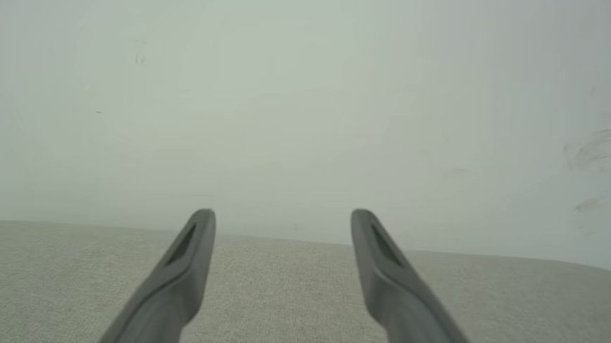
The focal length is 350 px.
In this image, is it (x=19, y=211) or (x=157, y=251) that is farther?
(x=19, y=211)

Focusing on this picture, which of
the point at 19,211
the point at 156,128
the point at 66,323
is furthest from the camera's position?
the point at 19,211

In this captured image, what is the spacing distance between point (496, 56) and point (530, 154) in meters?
0.160

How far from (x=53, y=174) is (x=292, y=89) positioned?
1.756ft

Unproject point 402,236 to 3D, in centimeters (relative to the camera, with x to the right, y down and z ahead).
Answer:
(17.2, 11.5, 61.0)

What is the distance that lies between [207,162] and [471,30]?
1.537ft

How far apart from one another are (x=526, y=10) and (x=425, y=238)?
14.53 inches

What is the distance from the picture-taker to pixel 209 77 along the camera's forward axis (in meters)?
0.580

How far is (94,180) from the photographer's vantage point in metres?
0.666

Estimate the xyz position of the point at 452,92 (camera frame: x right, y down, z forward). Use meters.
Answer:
(0.222, -0.119, 0.542)

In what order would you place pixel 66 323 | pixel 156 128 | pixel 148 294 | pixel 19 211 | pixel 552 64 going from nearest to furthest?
pixel 148 294
pixel 66 323
pixel 552 64
pixel 156 128
pixel 19 211

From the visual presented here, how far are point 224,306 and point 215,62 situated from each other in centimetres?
40.9

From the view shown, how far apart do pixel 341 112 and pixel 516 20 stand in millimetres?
271

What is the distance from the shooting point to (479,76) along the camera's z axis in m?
0.532

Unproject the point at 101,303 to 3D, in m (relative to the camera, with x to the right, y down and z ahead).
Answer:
(-0.208, 0.134, 0.321)

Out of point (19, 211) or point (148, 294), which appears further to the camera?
point (19, 211)

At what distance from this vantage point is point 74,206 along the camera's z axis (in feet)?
2.266

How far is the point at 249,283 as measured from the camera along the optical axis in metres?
0.363

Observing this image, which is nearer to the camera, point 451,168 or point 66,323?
point 66,323

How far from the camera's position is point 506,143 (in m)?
0.551

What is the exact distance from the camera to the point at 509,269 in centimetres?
41.4

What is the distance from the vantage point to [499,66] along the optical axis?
1.722 ft

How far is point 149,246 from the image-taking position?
44.7 centimetres
